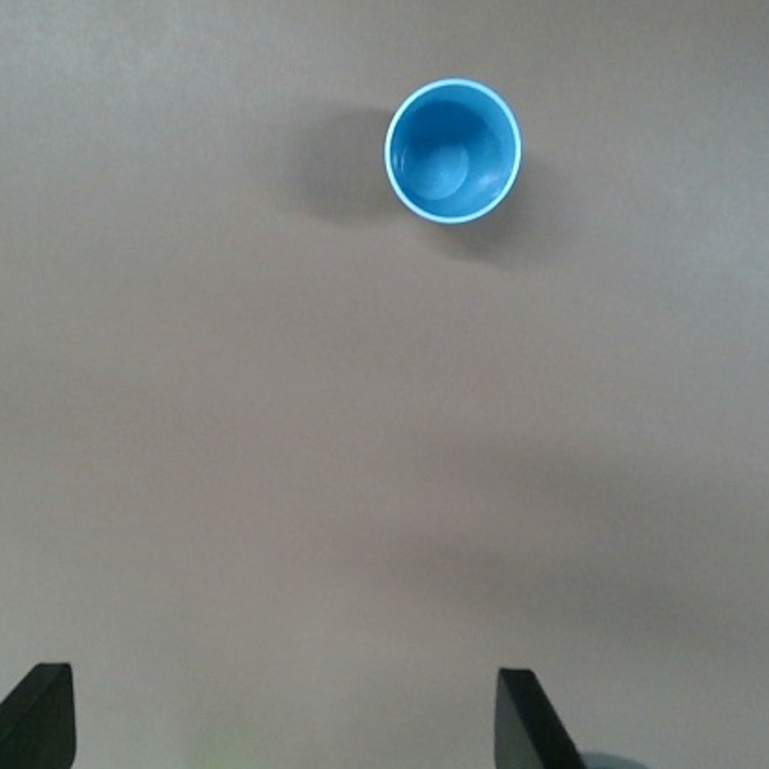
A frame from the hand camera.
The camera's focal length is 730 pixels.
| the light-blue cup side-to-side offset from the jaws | Right 9.4 centimeters |
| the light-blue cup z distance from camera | 50.6 centimeters |
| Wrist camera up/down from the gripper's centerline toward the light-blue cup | Up |
